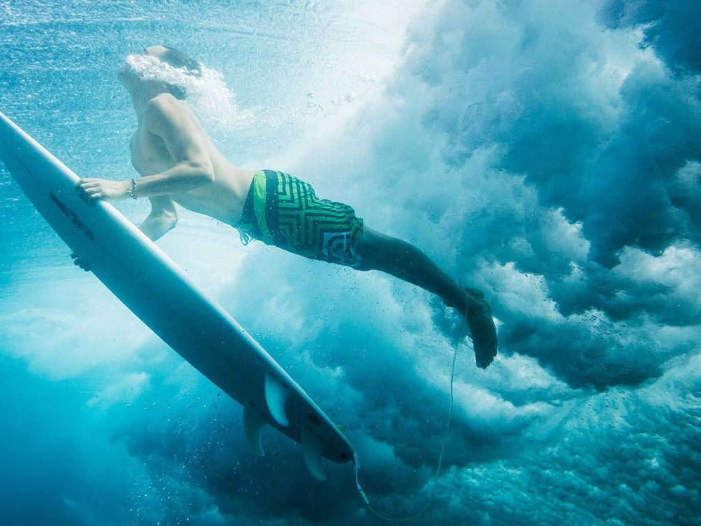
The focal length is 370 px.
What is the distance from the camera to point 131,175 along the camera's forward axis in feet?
28.5

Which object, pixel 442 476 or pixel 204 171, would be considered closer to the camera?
pixel 204 171

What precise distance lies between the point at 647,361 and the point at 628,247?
9.25 feet

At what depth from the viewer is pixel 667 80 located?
477 cm

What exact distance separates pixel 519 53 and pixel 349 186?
3.65m

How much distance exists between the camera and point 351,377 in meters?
8.71

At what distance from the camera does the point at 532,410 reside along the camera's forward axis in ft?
28.7

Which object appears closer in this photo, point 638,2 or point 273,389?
point 273,389

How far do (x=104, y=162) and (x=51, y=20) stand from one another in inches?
182

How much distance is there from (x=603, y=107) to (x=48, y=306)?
83.3 feet

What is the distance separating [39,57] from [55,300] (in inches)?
740

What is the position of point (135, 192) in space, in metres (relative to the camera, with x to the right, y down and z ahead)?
(-1.57, -0.51, 2.35)

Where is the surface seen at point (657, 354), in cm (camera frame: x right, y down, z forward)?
(472, 142, 748)

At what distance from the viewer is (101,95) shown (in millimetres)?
5897

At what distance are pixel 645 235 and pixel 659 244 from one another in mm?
226

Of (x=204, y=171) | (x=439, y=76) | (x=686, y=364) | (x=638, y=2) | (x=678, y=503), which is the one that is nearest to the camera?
(x=204, y=171)

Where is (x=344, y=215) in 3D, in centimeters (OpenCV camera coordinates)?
(-12, -38, 295)

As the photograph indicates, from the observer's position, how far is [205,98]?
21.1 ft

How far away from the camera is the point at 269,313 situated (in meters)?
9.84

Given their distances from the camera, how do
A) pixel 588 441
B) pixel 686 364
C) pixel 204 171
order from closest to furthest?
pixel 204 171
pixel 686 364
pixel 588 441

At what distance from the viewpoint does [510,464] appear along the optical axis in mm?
10402

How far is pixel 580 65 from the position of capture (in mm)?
5221

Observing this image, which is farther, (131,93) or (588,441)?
(588,441)
